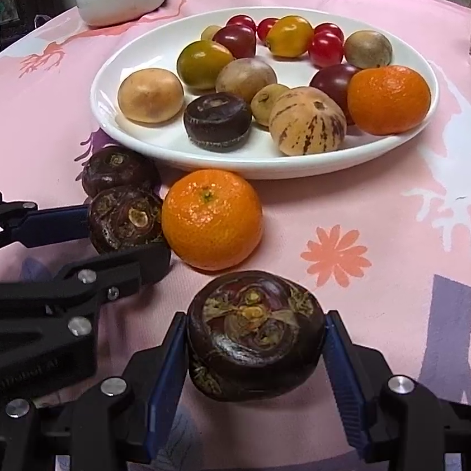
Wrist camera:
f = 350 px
- Going sideways from the right border of the picture to the red tomato near [326, 48], would the path cross the orange near [212, 215]'s horizontal position?
- No
- After a vertical flip of this frame, where would the red tomato near [326, 48] appear: left or right?
- Right
- If the orange near [212, 215] and the red tomato near [326, 48] swapped places, would the orange near [212, 215] end up farther from the camera than it is now?
- Yes
